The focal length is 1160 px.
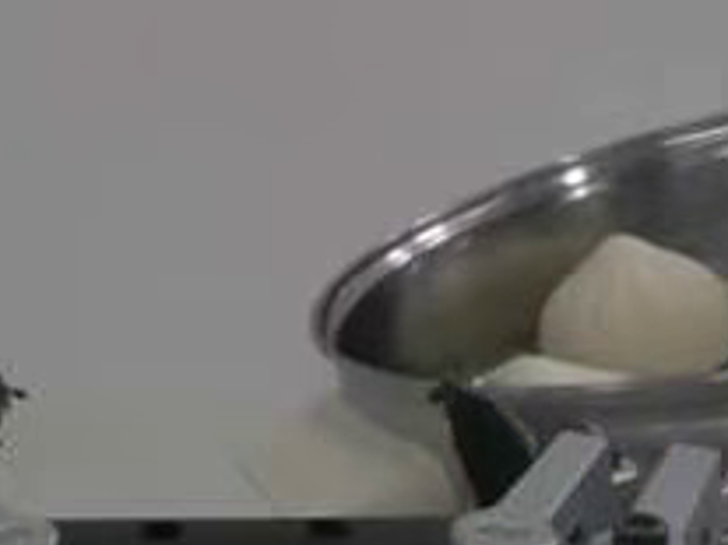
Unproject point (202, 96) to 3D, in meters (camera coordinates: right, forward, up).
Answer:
(-0.091, 0.641, 0.098)

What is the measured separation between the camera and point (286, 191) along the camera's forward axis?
667 mm

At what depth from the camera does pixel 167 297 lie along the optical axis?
660 millimetres

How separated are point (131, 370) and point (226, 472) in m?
0.086

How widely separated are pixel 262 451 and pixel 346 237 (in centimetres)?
29.4

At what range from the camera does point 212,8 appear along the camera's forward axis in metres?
0.632

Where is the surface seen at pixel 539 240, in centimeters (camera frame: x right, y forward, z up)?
(7.2, 51.4, 1.5)

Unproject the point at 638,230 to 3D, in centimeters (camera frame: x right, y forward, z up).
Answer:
(11.5, 52.4, 1.9)

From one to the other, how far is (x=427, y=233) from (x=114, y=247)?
0.226 m

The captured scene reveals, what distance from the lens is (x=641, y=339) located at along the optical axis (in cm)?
44.7

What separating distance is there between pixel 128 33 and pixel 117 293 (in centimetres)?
14.7

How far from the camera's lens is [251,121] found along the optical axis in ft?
2.139

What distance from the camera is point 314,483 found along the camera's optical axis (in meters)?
0.378

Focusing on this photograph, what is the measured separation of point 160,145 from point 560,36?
245 millimetres

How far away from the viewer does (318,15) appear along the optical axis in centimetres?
65.0

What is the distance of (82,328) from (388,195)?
0.633 ft

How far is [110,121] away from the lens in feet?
2.061

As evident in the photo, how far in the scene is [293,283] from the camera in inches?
26.85
